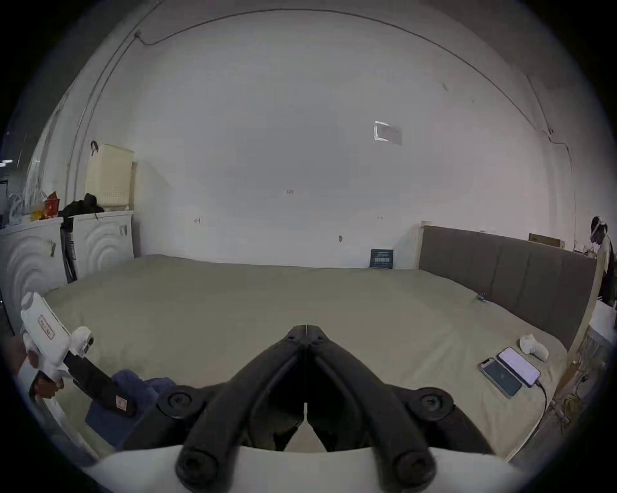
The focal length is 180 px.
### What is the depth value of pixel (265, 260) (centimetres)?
Roughly 116.2cm.

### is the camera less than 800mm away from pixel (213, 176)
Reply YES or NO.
NO.

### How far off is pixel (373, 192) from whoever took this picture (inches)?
Roughly 44.5in.

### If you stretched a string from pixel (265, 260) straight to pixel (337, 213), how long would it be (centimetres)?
Roughly 55.4cm.

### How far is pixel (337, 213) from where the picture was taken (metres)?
Roughly 1.141m.

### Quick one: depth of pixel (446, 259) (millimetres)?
Roughly 842mm.

